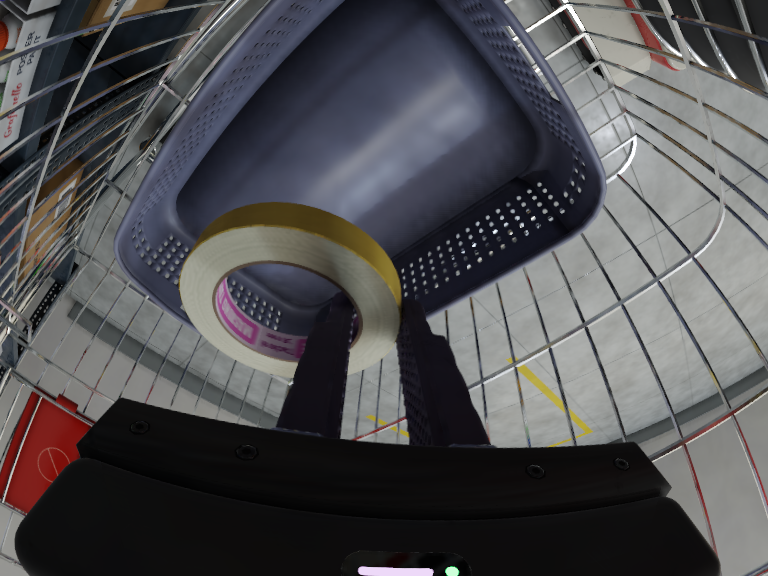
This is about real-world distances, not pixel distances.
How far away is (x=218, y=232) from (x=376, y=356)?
0.108m

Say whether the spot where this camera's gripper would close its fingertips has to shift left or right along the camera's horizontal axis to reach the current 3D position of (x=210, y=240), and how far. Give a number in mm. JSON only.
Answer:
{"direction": "left", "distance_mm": 72}

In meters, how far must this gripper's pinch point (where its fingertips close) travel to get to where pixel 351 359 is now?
0.030

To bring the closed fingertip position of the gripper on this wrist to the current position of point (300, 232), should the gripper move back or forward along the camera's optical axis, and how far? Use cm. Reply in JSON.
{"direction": "back", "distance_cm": 5.5}

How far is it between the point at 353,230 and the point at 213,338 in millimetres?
109

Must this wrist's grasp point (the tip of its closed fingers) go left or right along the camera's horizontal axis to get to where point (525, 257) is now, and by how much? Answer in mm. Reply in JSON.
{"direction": "right", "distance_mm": 121}

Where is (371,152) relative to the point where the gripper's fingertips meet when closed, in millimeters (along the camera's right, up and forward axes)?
(-7, 134, 115)

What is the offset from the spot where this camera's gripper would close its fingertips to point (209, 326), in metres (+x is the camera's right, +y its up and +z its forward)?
(-0.094, -0.006, -0.008)

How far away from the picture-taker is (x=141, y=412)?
6.9 cm

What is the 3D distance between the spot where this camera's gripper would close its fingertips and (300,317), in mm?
281

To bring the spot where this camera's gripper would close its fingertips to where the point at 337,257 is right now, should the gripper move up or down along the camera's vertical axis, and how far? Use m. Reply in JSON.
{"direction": "up", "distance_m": 0.028}

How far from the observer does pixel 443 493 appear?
0.206ft

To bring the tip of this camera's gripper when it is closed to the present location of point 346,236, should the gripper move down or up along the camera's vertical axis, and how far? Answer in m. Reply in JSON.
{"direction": "up", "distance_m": 0.037}

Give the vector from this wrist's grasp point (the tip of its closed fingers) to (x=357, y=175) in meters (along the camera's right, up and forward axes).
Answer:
(-0.020, 0.118, 0.132)

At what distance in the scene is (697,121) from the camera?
69.0 cm

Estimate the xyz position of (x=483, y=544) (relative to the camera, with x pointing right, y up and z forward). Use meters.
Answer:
(0.016, -0.041, 0.051)

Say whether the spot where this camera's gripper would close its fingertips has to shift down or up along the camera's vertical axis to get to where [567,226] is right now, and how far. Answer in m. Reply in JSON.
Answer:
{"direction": "up", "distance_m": 0.065}

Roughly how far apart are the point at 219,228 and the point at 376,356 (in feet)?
0.357

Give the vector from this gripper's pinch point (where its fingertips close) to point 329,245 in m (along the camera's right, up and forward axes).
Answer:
(-0.018, 0.033, -0.051)

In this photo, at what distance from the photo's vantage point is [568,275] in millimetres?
1092
